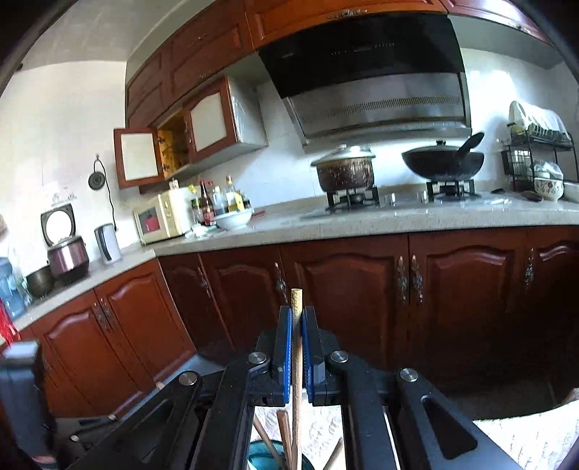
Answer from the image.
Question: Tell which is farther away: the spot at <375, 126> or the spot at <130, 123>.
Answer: the spot at <130, 123>

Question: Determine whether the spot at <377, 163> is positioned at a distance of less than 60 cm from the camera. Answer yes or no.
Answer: no

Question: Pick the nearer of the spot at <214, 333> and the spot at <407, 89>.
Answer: the spot at <407, 89>

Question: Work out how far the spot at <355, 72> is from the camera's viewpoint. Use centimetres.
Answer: approximately 68.0 cm

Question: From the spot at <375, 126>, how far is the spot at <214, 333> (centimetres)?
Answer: approximately 129.9 cm

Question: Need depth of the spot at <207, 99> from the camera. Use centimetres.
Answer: approximately 90.9 cm

